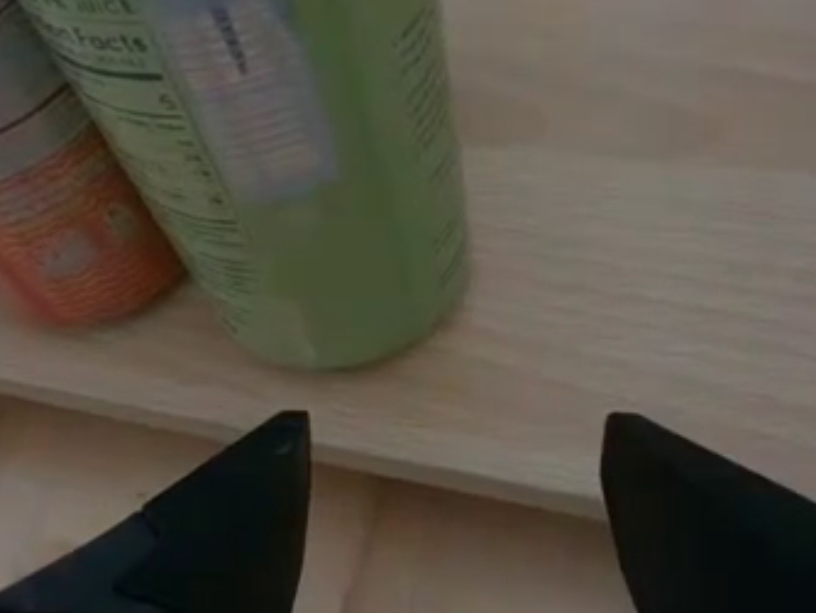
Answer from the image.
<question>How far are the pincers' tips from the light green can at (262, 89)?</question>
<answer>I estimate 61 mm.</answer>
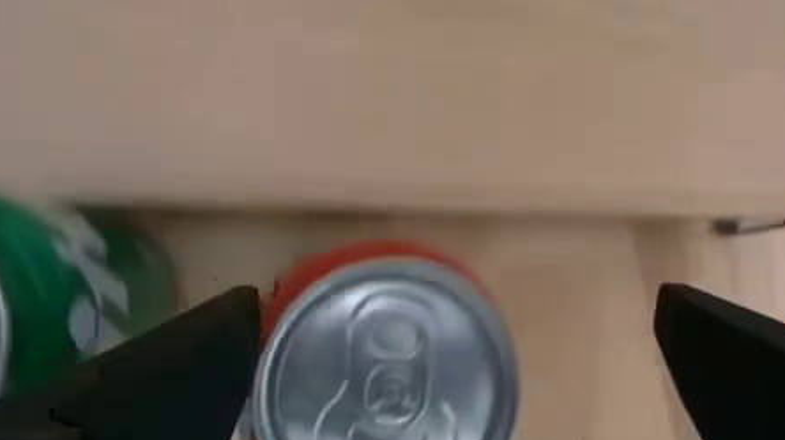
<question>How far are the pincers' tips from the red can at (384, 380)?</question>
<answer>I estimate 25 mm.</answer>
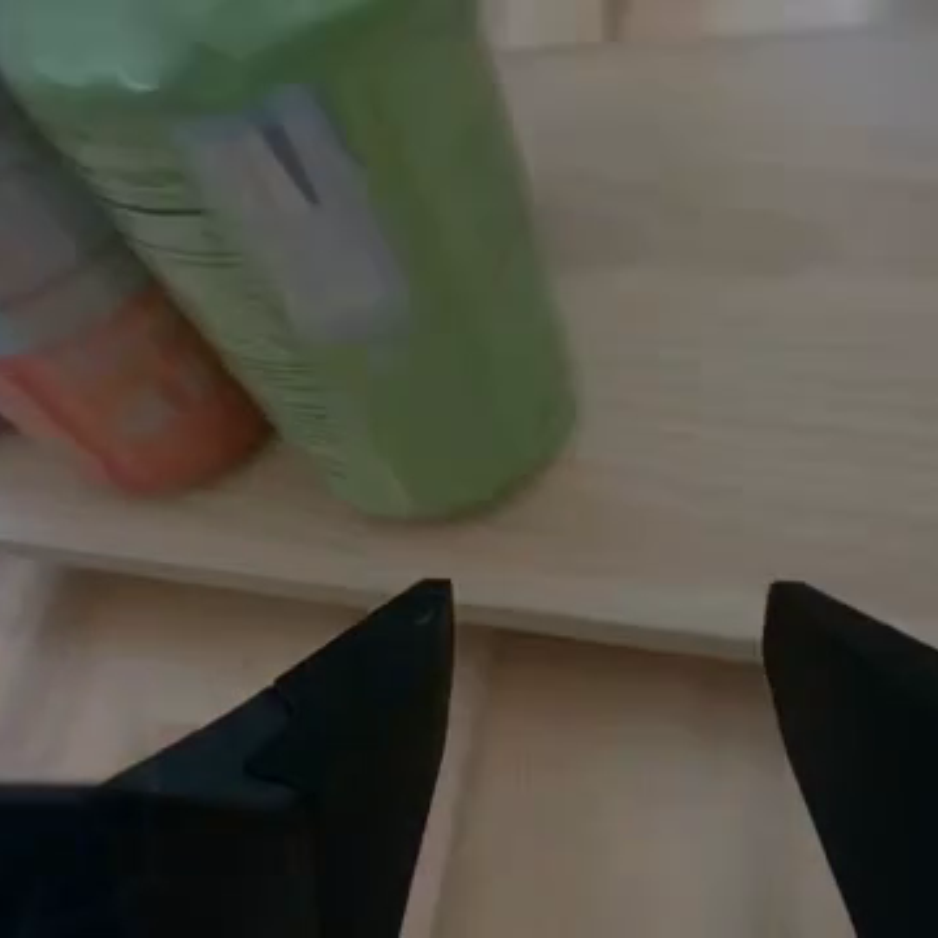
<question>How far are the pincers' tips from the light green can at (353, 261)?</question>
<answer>I estimate 65 mm.</answer>
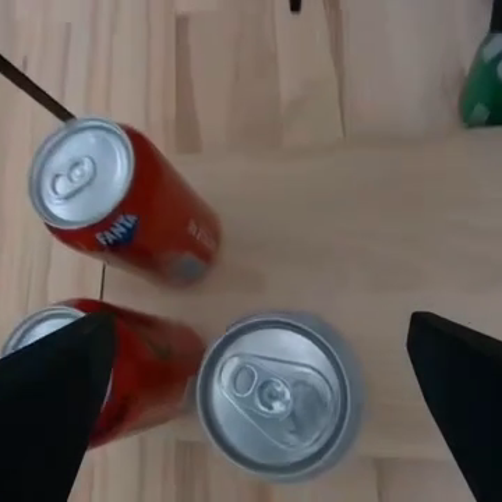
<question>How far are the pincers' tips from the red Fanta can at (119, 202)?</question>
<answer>I estimate 100 mm.</answer>
